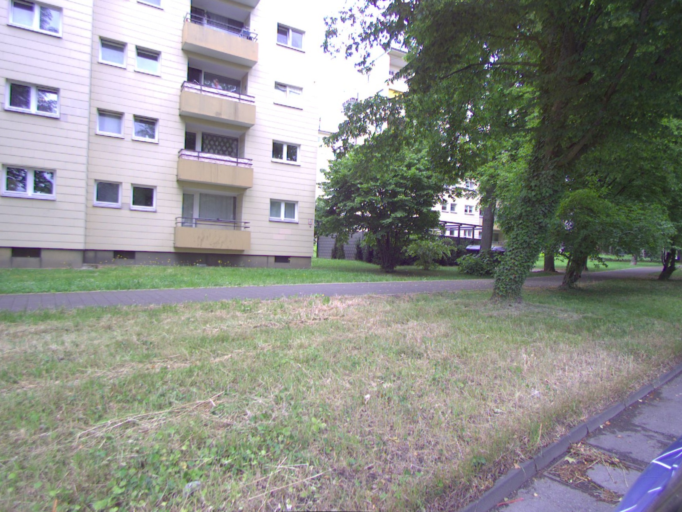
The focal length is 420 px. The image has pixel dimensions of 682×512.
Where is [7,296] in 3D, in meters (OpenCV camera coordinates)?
(-6.38, 0.75, 7.89)

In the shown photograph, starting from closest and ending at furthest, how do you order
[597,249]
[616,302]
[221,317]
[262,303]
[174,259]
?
1. [221,317]
2. [262,303]
3. [616,302]
4. [597,249]
5. [174,259]

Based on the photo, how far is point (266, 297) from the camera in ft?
29.4

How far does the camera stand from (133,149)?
644 inches

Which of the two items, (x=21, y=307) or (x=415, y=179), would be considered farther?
(x=415, y=179)

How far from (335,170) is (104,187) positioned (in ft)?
30.5

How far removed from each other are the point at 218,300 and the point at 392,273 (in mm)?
11645

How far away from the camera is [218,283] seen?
11074 millimetres

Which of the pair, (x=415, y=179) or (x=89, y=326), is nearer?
(x=89, y=326)

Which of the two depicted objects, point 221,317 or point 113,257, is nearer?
point 221,317

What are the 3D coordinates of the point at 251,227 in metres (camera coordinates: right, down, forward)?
(-4.04, -1.23, 18.90)

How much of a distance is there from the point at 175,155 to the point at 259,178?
3688mm

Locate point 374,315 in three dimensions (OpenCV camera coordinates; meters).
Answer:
(0.56, 0.94, 7.06)

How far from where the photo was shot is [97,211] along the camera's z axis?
51.7ft

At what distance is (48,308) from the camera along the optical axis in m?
6.34

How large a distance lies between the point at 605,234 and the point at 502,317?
5258mm

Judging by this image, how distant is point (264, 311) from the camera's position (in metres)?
7.07

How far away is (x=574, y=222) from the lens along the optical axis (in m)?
11.1

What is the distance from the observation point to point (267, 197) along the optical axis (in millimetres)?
19243

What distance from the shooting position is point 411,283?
13.8 m

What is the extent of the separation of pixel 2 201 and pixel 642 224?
18.3 metres

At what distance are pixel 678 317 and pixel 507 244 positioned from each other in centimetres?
345

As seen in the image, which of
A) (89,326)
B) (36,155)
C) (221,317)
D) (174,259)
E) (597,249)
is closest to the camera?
(89,326)
